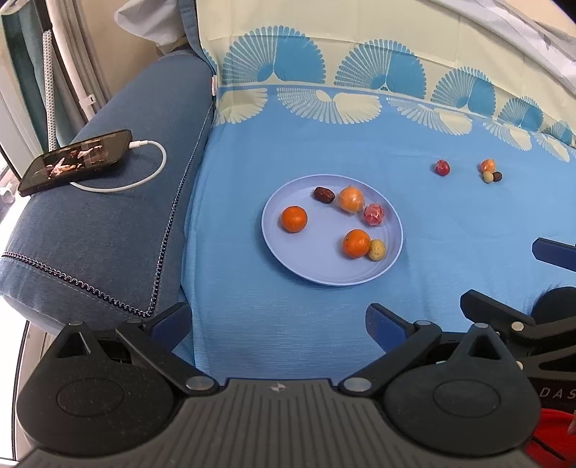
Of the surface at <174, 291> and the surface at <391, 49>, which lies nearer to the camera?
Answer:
The surface at <174, 291> is nearer.
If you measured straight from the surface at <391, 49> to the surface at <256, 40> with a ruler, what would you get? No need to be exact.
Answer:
Looks like 35cm.
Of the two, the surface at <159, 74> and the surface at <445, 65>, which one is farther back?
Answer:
I'd go with the surface at <445, 65>.
